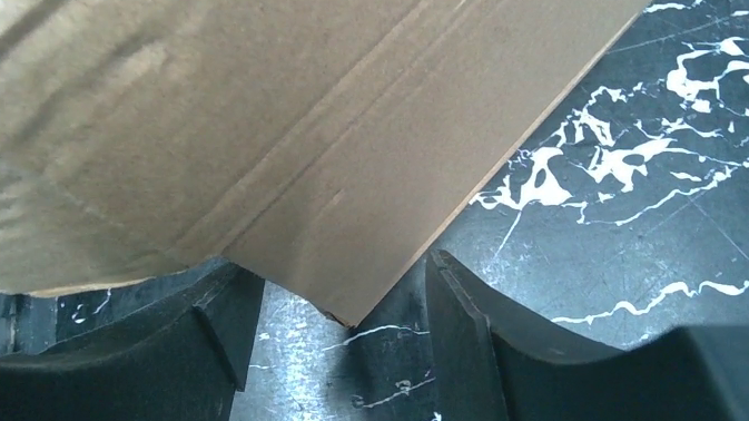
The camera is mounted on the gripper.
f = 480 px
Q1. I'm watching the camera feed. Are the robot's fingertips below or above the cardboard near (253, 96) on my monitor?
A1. below

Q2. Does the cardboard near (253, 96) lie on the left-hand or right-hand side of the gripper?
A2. left

